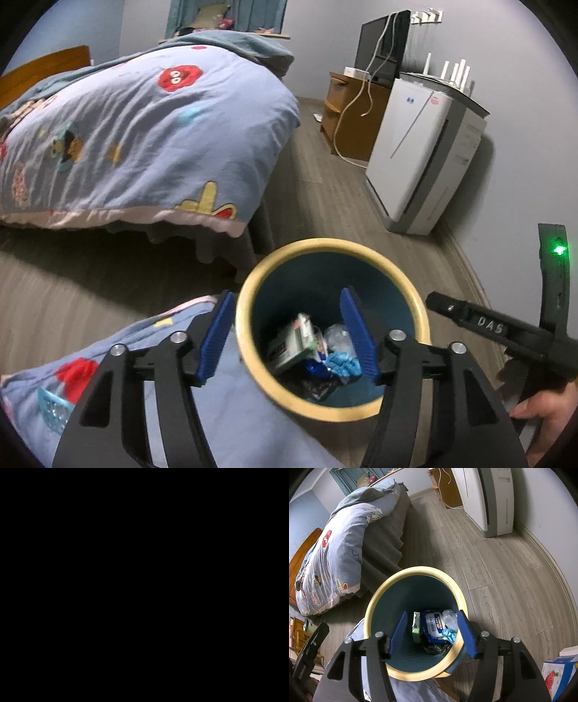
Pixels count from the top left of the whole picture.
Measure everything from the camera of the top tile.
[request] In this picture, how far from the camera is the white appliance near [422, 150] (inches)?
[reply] The range from the camera to the white appliance near [422, 150] is 23.3 inches.
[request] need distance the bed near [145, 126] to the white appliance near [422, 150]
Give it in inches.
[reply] Measured in 3D, the distance from the bed near [145, 126] to the white appliance near [422, 150] is 29.4 inches.
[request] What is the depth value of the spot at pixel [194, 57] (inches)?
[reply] The photo places the spot at pixel [194, 57] at a depth of 11.4 inches.
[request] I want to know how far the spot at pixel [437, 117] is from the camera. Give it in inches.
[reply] From the lens, the spot at pixel [437, 117] is about 19.5 inches away.
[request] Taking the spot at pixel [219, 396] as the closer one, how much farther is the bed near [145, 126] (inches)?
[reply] The front-to-back separation from the spot at pixel [219, 396] back to the bed near [145, 126] is 2.7 inches.
